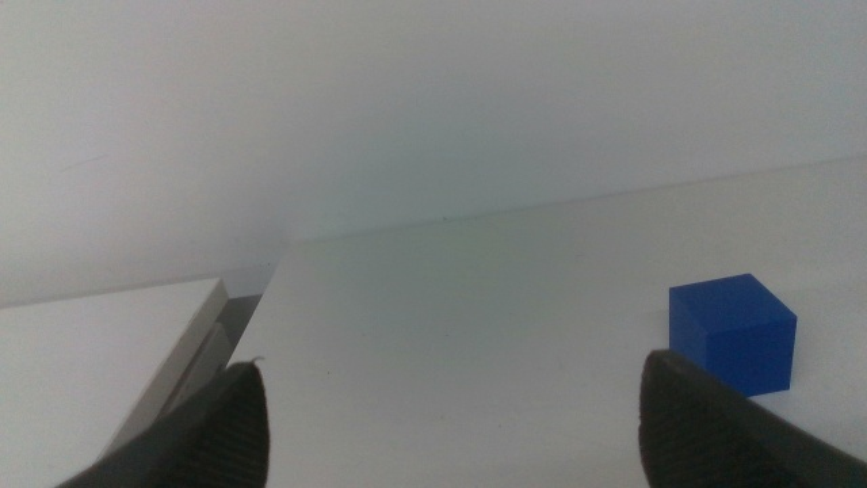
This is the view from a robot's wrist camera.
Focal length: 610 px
Does the blue cube sit on the left-hand side of the gripper in this picture? Reply YES or NO.
NO

How far ahead of the fingertips is the blue cube, measured along the gripper's pointing direction? Measure in centimeters. Leave out the unit.
19.5

